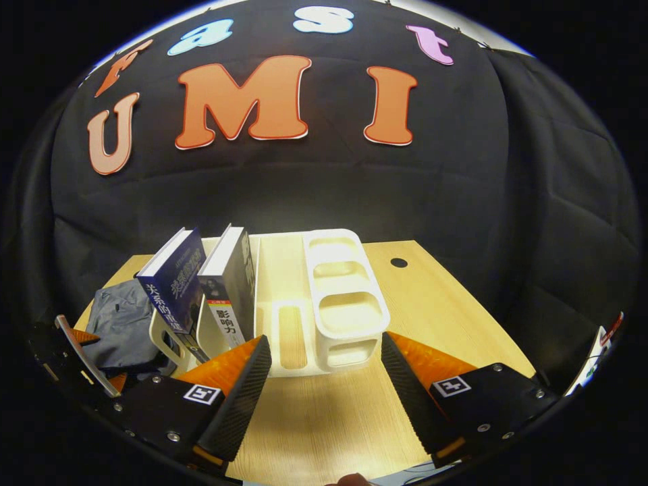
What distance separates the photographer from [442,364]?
0.281ft

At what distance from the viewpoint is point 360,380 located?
29.6cm

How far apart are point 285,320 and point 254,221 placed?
357mm

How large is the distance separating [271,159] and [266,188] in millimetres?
95

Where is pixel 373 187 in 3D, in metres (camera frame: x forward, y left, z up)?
(0.619, -0.149, 0.187)

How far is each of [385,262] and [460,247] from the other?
0.45 meters

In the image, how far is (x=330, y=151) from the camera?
20.79 inches

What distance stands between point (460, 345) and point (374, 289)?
268 mm

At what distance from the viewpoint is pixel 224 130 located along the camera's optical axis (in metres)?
0.43

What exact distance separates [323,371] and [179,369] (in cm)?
27.2

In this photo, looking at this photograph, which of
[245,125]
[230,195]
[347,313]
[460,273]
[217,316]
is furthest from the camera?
[460,273]

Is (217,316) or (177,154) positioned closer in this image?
(217,316)

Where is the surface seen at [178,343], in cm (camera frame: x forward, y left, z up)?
(28.7, 26.3, -20.7)

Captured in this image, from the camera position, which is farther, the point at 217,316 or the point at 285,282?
the point at 285,282

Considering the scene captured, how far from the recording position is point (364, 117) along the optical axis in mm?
473

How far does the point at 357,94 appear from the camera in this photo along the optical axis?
1.410ft

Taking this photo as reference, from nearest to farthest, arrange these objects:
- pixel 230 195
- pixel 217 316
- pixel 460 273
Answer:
pixel 217 316, pixel 230 195, pixel 460 273

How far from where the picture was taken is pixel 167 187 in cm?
49.5

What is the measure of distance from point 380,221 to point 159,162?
0.72 meters

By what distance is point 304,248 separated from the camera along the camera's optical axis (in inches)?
14.77

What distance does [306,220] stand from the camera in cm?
66.1

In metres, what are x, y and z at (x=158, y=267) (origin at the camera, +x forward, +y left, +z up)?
(0.205, 0.199, -0.032)

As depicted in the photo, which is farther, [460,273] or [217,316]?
[460,273]
